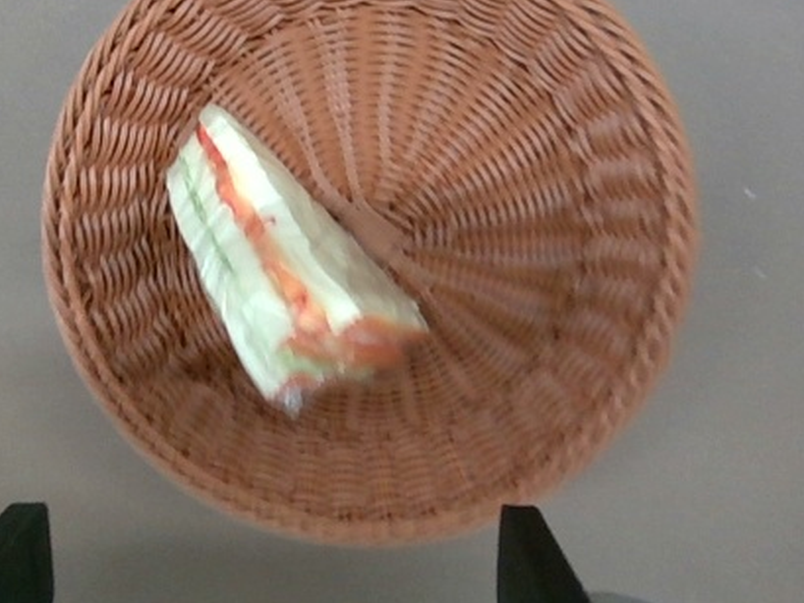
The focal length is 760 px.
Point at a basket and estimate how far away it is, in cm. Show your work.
Position in the image: (447, 85)
Edge pixels: (102, 401), (638, 44)
Span in pixels = √((638 - 102)² + (401 - 44)²) = 644 px
True span ≈ 28.8 cm
Distance = focal length · true span / span in pixels = 760 · 28.8 / 644 = 34.0 cm
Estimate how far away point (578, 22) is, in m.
0.319
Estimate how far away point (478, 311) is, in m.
0.383
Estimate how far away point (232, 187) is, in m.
0.331
